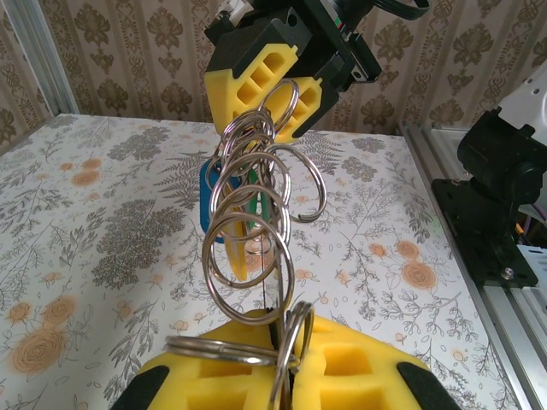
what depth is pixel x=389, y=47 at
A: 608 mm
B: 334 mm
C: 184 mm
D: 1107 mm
A
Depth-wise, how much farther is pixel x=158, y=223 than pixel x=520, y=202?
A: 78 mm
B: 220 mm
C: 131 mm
A
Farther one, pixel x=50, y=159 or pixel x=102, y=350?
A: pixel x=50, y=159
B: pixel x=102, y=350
A
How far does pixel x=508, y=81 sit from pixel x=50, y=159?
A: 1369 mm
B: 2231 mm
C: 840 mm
C
